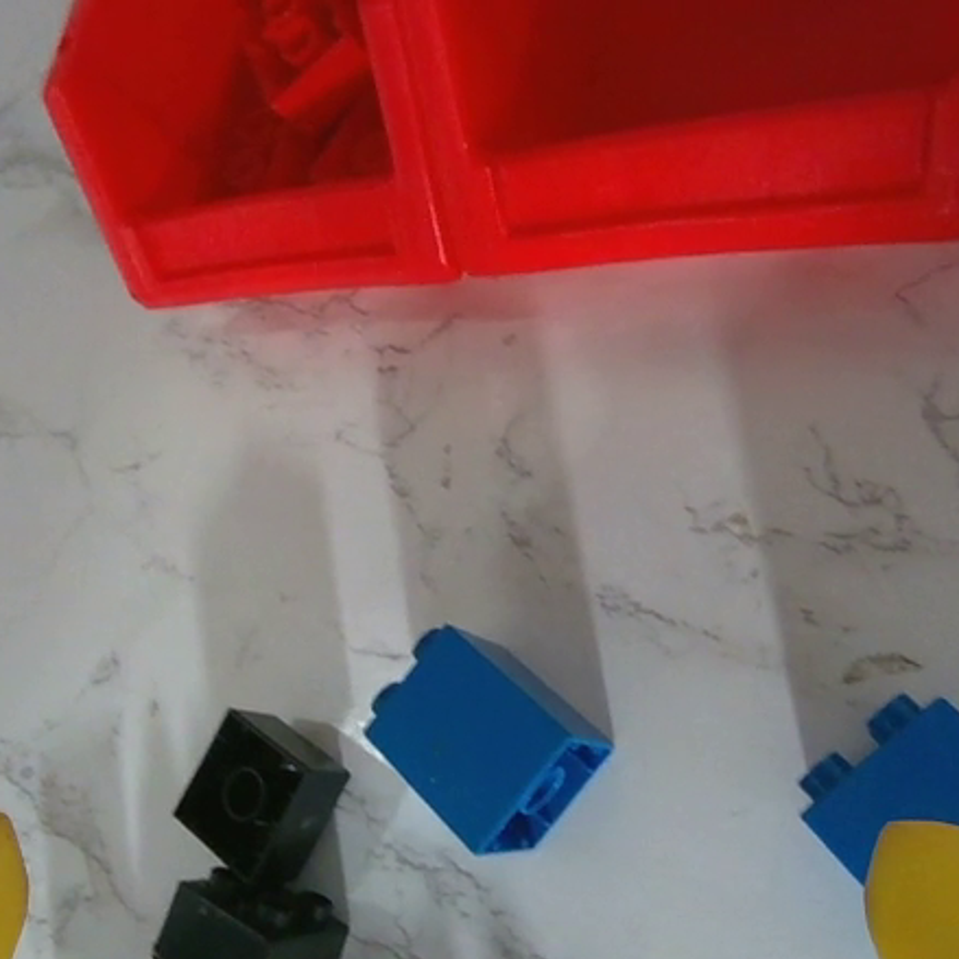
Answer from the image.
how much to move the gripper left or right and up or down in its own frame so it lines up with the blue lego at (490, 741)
0.9 centimetres to the right, then 4.2 centimetres down
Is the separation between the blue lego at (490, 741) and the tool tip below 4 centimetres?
no
